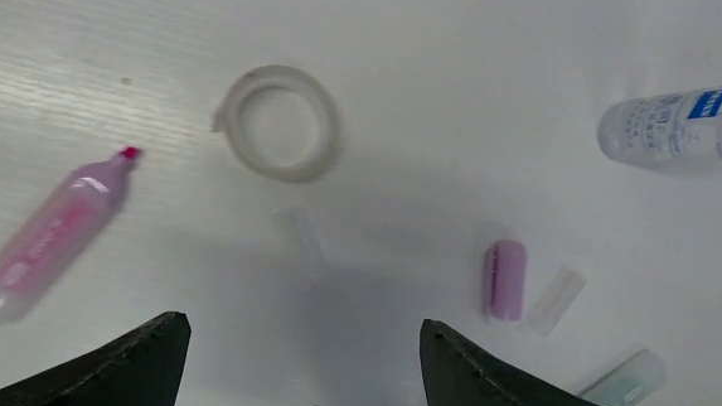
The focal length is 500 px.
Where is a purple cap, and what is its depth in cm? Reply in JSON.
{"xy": [505, 256], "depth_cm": 25.4}
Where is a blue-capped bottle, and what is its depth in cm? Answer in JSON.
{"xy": [670, 130], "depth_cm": 22.3}
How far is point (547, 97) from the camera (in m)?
0.257
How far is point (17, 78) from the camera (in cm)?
21.4
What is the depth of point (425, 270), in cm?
26.6
